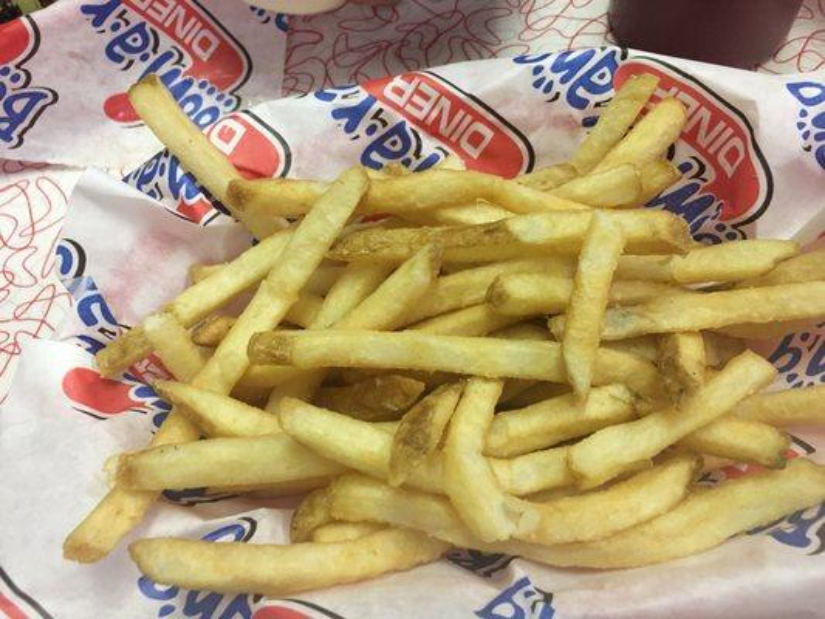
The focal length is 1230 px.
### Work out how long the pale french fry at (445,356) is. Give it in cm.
9.3 cm

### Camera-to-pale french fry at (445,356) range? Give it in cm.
28.0 cm

